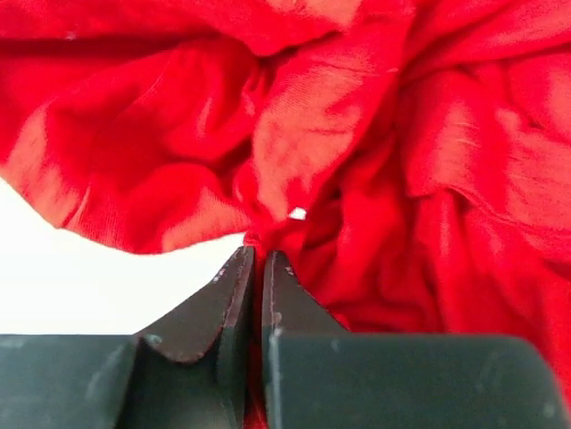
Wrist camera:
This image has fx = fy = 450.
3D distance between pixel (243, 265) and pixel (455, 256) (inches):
2.9
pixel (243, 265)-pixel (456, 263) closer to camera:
pixel (243, 265)
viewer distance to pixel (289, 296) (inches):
4.0
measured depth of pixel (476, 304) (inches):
5.9
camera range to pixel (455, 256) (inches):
5.9
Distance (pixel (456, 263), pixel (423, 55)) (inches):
2.9
